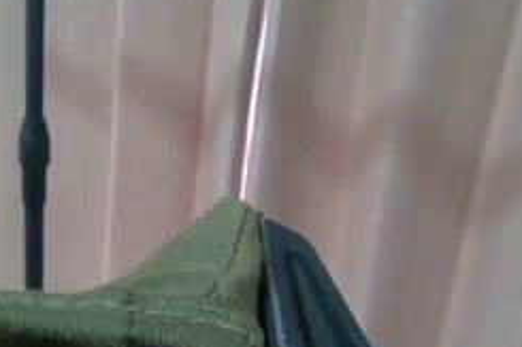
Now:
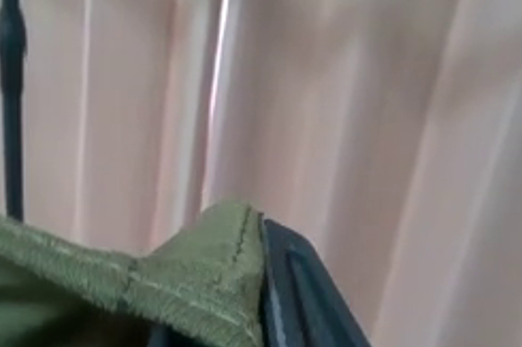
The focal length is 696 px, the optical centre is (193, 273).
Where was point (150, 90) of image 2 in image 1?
[177, 198]
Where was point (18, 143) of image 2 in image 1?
[44, 251]
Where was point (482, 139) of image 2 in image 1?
out of view
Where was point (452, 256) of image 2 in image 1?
out of view
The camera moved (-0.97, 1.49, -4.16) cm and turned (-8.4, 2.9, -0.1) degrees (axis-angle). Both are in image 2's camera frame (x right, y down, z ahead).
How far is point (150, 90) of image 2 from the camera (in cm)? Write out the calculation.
Match in image 1: (177, 198)
Lens distortion: small
Without the rotation = (177, 198) rotated by (8.4, -2.9, 0.1) degrees = (141, 92)
Parallax in x = 141 - 150 = -9 px, too small to triangulate
Estimated depth ≈ 93.6 cm
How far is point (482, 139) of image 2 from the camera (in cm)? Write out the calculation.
Match in image 1: out of view, so can't triangulate
Estimated depth ≈ 78.5 cm
